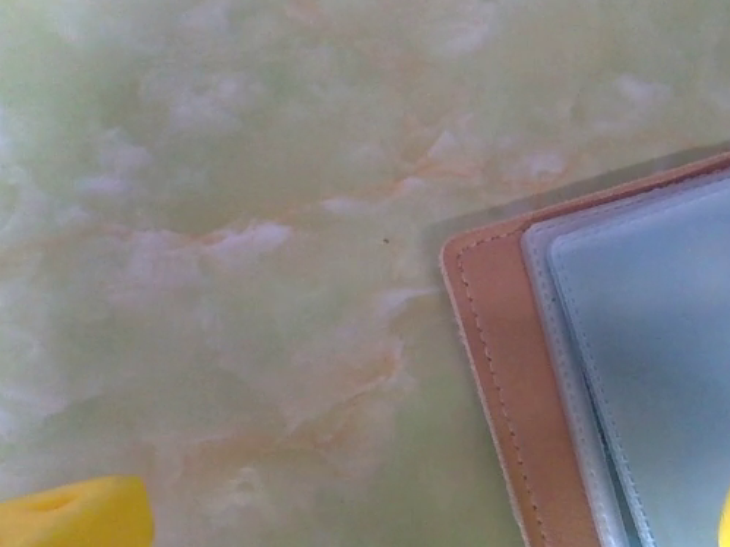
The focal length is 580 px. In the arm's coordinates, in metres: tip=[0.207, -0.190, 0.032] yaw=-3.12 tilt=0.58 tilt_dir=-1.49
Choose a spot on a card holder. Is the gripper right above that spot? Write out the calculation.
Card holder: at (717, 310)
Spot straight below the gripper: (438, 446)
Error right in the picture ≈ 0.051 m
Error up in the picture ≈ 0.027 m
Picture right, in the arm's axes = (cos(yaw), sin(yaw)) = (cos(-3.12), sin(-3.12)) = (-1.000, -0.022)
Picture up, in the arm's axes = (-sin(yaw), cos(yaw)) = (0.022, -1.000)
Move = error right * picture right + error up * picture up = 0.051 * (-1.000, -0.022) + 0.027 * (0.022, -1.000) = (-0.050, -0.028) m
Goal = tip + move = (0.207, -0.190) + (-0.050, -0.028) = (0.157, -0.218) m
Length of the move = sqrt((-0.050)^2 + (-0.028)^2) = 0.057 m
Lined up (within 0.02 m)? 0.057 >= 0.02, so no
